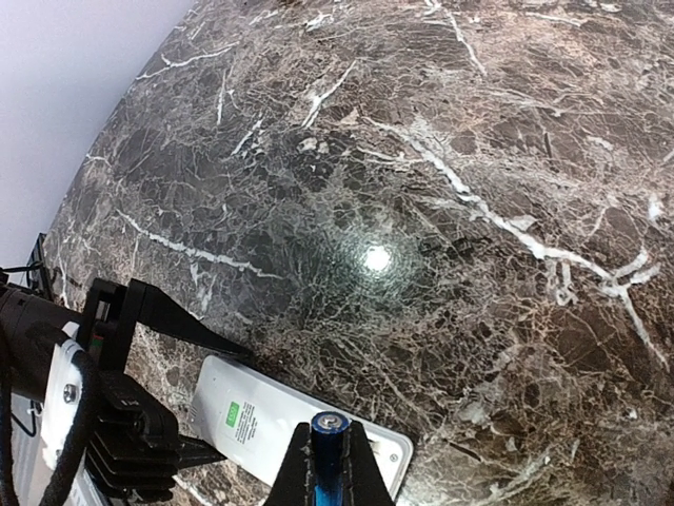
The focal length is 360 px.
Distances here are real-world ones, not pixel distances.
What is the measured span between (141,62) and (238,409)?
630 mm

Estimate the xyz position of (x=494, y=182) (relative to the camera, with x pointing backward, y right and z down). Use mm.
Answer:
(-177, 90, -38)

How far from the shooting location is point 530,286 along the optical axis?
153 millimetres

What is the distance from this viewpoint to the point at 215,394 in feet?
0.665

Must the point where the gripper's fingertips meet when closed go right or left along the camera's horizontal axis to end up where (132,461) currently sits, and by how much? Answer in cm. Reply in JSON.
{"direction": "left", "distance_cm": 5.7}

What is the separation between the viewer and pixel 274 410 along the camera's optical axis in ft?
0.587

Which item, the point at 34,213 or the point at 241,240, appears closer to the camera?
the point at 241,240

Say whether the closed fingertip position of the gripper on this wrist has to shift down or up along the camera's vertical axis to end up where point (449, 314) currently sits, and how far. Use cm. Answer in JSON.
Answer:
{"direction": "up", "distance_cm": 2.2}

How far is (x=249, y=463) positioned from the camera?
17.8cm

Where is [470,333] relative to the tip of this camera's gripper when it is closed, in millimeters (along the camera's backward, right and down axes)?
(-67, 68, -14)

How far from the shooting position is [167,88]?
0.425 metres

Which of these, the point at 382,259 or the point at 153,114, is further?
the point at 153,114

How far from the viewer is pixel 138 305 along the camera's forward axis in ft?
0.510

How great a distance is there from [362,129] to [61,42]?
0.595 metres

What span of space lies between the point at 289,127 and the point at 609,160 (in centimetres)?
22.3

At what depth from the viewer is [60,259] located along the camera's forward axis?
449 mm

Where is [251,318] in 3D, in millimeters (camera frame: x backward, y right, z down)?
(-228, -49, 42)

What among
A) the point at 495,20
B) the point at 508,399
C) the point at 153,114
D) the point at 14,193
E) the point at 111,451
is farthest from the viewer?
the point at 14,193

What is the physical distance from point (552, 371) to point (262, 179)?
0.225 meters

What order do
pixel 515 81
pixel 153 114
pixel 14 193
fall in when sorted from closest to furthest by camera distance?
pixel 515 81 < pixel 153 114 < pixel 14 193

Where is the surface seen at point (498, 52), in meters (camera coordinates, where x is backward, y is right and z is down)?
(-0.199, 0.116, -0.136)

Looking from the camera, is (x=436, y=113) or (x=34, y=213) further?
(x=34, y=213)

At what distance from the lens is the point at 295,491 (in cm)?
6.1

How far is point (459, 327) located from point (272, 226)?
14.0 cm

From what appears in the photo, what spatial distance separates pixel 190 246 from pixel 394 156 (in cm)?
17.7

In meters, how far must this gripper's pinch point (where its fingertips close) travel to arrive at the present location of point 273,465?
0.102

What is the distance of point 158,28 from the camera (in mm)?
527
